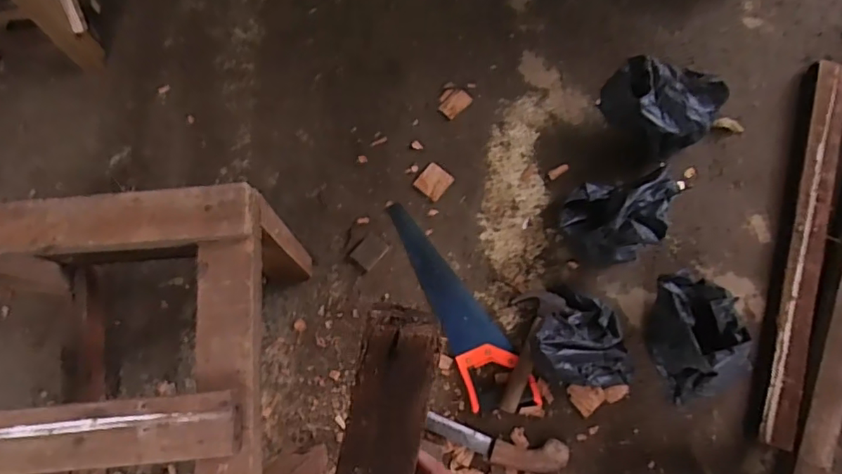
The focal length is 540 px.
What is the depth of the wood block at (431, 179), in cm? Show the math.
Edges: (444, 169), (423, 194)
Physical size ≈ 6.1 cm
Size in the image = √((444 − 423)² + (194 − 169)²) = 33 px
Distance from the camera = focal length × physical size / size in the image = 540 × 6.1 / 33 = 99.8 cm
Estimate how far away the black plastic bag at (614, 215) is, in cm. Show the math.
Edges: (559, 215), (686, 188)
Physical size ≈ 23.1 cm
Size in the image = √((686 − 559)² + (215 − 188)²) = 130 px
Distance from the camera = focal length × physical size / size in the image = 540 × 23.1 / 130 = 96.0 cm
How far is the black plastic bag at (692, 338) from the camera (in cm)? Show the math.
Edges: (681, 271), (681, 404)
Physical size ≈ 22.4 cm
Size in the image = 404 − 271 = 133 px
Distance from the camera = focal length × physical size / size in the image = 540 × 22.4 / 133 = 90.9 cm
